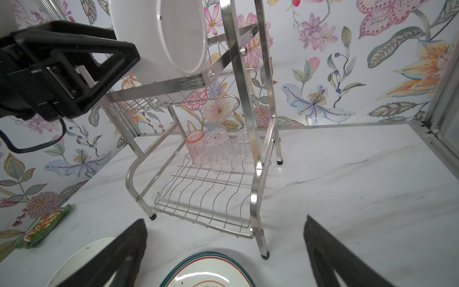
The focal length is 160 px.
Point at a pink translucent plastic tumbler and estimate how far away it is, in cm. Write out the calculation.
Position in the image: (195, 138)
Edge pixels: (194, 131), (199, 165)
Apparent size = sqrt((199 - 194)^2 + (165 - 131)^2) = 34 px
Physical size: about 9.5 cm
Depth = focal length * physical size / apparent size = 160 * 9.5 / 34 = 44.7 cm
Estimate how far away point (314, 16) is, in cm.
42.4
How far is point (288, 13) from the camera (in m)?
0.439
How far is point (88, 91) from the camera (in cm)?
15.6
